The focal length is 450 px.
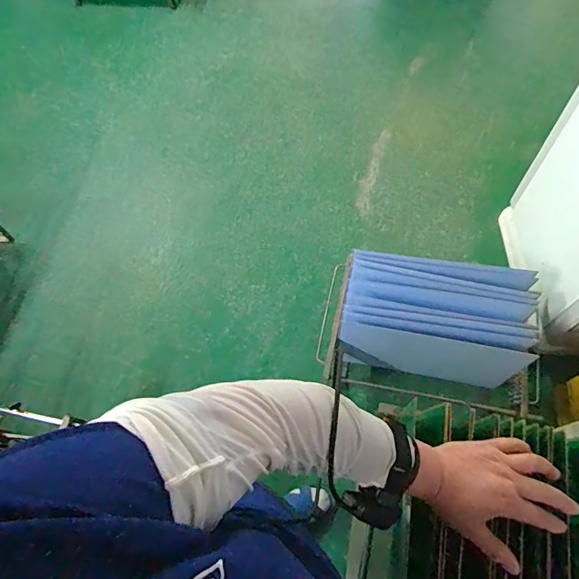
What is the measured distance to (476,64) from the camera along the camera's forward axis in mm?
2158

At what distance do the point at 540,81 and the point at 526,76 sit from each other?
6.6 centimetres

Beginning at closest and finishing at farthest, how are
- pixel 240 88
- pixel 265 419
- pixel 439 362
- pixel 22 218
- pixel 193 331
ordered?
pixel 265 419, pixel 439 362, pixel 193 331, pixel 22 218, pixel 240 88

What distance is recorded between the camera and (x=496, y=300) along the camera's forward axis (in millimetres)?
1328

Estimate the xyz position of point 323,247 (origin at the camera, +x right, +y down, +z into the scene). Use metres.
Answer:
(0.136, -0.168, 1.790)

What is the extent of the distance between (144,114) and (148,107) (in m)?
0.048

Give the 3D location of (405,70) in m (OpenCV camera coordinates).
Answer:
(0.549, -1.040, 2.127)

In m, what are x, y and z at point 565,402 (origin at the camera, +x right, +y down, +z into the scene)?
(0.899, 0.367, 1.463)

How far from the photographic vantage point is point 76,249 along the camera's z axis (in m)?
1.878

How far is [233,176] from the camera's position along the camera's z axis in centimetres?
191.9

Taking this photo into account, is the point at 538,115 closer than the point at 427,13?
Yes

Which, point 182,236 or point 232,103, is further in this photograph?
point 232,103

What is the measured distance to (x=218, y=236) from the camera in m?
1.819

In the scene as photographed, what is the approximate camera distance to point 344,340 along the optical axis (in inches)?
60.85

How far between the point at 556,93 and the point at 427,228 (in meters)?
0.972

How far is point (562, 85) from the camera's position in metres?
2.066

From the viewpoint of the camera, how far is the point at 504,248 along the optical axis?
5.543 ft

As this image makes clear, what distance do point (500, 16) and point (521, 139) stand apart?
77.4 centimetres

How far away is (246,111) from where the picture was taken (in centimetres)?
205.6

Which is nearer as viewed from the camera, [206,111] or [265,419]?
[265,419]

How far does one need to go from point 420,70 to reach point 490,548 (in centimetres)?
212.6

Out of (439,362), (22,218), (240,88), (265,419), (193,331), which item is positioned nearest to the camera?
(265,419)

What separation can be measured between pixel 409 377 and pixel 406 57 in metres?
1.549
